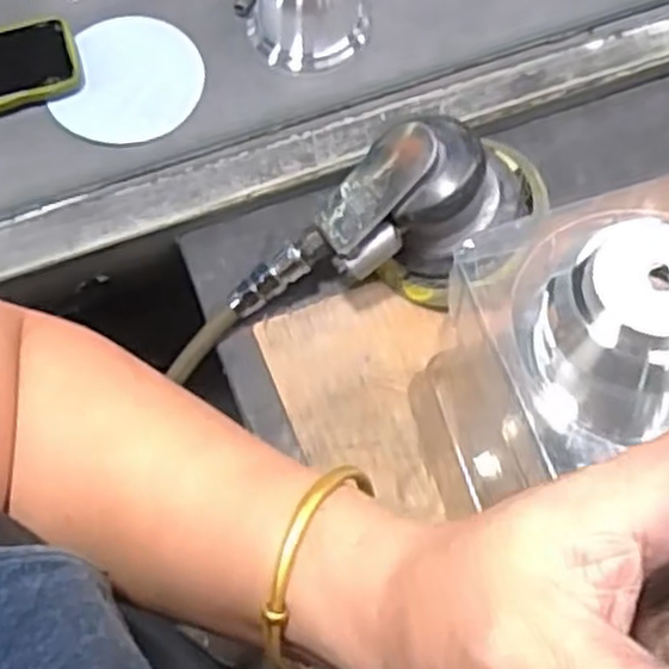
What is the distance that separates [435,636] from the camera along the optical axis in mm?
198

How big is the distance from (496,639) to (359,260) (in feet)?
1.25

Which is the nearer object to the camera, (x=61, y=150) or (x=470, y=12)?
(x=61, y=150)

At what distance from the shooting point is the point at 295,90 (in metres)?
0.67

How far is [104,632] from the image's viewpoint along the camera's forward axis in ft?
0.78

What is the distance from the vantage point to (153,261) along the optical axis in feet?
2.00

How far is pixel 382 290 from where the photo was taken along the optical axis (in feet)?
2.00

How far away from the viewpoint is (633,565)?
0.645 feet

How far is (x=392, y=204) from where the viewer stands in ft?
1.74

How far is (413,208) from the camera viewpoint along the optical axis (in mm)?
530

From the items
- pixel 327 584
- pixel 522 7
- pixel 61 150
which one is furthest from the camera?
pixel 522 7

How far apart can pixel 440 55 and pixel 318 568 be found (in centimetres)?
53.5

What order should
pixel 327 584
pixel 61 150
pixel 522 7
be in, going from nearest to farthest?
pixel 327 584 < pixel 61 150 < pixel 522 7

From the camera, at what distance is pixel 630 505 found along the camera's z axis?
198mm

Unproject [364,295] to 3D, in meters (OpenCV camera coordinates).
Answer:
(0.019, -0.028, 0.603)

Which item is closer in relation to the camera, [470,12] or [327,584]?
[327,584]

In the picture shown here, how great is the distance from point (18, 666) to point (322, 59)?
21.52 inches

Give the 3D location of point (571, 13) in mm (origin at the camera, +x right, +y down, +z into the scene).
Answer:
(185, -253, 702)

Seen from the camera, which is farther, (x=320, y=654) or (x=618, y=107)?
(x=618, y=107)

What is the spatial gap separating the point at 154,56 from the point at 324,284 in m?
0.23

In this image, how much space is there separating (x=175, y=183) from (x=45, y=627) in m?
0.43

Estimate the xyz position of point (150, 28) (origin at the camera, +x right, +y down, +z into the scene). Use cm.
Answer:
(-14.6, -24.4, 67.9)

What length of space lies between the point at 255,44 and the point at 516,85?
20.2 centimetres
